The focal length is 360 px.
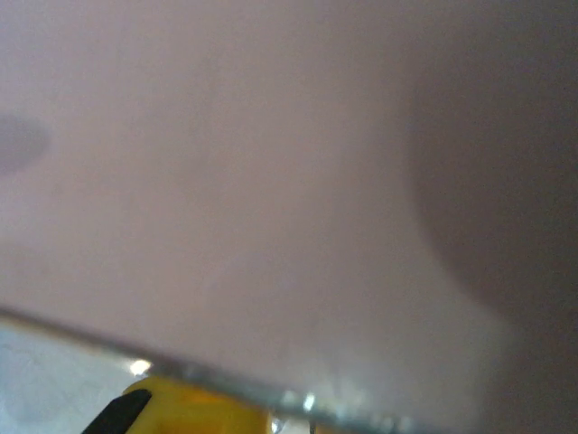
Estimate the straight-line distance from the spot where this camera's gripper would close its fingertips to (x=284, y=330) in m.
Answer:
0.031

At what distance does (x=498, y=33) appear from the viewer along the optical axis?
0.091 metres

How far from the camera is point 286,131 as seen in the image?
0.121m

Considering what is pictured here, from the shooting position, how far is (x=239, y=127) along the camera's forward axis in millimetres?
130

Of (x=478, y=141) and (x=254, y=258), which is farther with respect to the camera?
(x=254, y=258)

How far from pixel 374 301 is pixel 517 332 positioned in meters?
0.038

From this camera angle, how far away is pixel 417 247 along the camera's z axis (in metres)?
0.103

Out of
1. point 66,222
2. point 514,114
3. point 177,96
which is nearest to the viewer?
point 514,114

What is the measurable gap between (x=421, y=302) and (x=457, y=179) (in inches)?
1.44

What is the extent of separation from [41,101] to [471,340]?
0.212 meters

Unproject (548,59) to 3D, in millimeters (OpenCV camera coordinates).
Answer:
(65, -39, 86)

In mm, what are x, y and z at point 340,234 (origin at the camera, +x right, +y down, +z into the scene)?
(18, 5, 114)

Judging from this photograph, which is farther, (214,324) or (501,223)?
(214,324)

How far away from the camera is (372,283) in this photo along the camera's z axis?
0.110 meters

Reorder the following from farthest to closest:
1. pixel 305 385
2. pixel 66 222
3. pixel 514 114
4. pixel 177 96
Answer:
pixel 66 222
pixel 177 96
pixel 305 385
pixel 514 114

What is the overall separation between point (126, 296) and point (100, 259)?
0.90 inches

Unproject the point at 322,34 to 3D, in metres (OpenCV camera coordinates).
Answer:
(0.012, -0.059, 0.113)

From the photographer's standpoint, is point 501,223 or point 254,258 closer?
point 501,223

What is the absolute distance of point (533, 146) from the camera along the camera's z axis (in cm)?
8.9

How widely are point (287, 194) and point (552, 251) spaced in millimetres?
76

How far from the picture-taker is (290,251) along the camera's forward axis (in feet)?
0.399

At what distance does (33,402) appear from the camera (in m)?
0.191

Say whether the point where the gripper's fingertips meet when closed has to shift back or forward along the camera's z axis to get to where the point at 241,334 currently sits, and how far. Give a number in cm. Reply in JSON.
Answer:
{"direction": "forward", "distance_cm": 3.8}

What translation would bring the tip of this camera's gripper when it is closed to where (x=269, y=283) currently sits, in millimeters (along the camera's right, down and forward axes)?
(-7, -12, 33)

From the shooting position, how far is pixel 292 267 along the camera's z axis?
122mm

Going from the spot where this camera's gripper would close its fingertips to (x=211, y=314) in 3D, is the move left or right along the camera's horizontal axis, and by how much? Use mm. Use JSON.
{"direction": "left", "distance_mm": 30}
